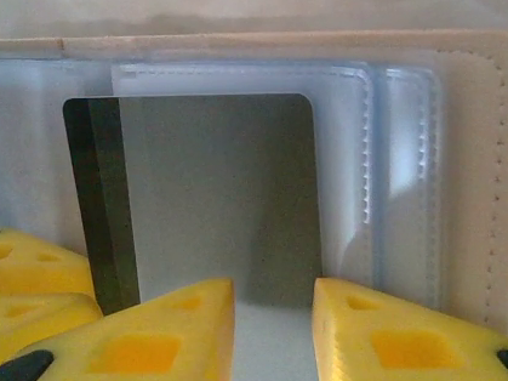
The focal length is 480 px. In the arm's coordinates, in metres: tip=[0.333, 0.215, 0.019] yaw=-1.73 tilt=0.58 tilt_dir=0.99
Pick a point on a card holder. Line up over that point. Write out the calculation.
Card holder: pixel (481, 165)
Going straight down, the gripper lands at: (290, 289)
Offset right in the picture ~ 0.033 m
Offset up in the picture ~ 0.032 m
Picture right, in the arm's axes = (cos(yaw), sin(yaw)) = (cos(-1.73), sin(-1.73)) = (-0.159, -0.987)
Picture up, in the arm's axes = (-sin(yaw), cos(yaw)) = (0.987, -0.159)
Move = offset right * picture right + offset up * picture up = 0.033 * (-0.159, -0.987) + 0.032 * (0.987, -0.159) = (0.026, -0.038) m
Target = tip + move = (0.333, 0.215) + (0.026, -0.038) = (0.359, 0.177) m
Length of the move = sqrt(0.026**2 + (-0.038)**2) = 0.046 m
Lined up to begin with (within 0.02 m)? 0.046 >= 0.02, so no
